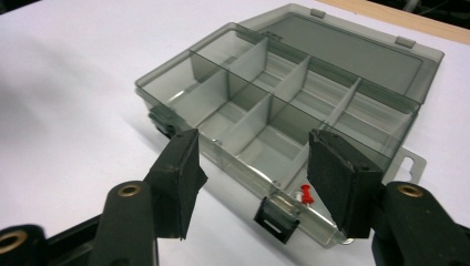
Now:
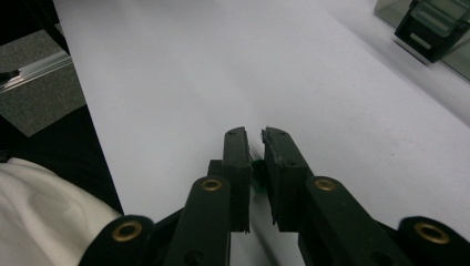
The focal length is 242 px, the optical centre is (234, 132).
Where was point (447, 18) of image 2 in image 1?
[161, 124]
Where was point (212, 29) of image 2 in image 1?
[37, 147]
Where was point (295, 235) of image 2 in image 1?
on the gripper
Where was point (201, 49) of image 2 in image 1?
[26, 166]
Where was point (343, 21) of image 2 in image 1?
[132, 123]
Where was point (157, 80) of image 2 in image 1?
out of view
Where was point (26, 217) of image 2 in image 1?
out of view
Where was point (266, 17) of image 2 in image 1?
[80, 130]
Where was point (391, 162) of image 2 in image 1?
hidden
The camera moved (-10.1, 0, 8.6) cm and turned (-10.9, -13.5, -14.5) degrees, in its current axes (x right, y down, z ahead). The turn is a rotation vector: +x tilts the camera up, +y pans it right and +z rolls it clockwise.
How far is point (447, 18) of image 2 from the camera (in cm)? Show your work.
Same point in image 1: (161, 124)
Lens distortion: small
Corrected for the turn = (161, 124) rotated by (10.9, 13.5, 14.5) degrees = (228, 68)
Parallax in x = 228 - 447 = -219 px
Pixels from centre = 228 - 234 = -6 px
Depth = (focal length · move right - pixels from centre · move ahead) / parallax = (242 · (-10.1) - (-6) · 8.6) / (-219) = (-2444.2 - (-51.6)) / (-219) = -2392.6 / (-219) = 10.9 cm
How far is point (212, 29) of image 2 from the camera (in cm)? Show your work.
Same point in image 1: (37, 147)
Lens distortion: small
Corrected for the turn = (37, 147) rotated by (10.9, 13.5, 14.5) degrees = (122, 65)
Parallax in x = 122 - 212 = -90 px
Pixels from centre = 122 - 234 = -112 px
Depth = (focal length · move right - pixels from centre · move ahead) / parallax = (242 · (-10.1) - (-112) · 8.6) / (-90) = (-2444.2 - (-963.2)) / (-90) = -1481 / (-90) = 16.5 cm
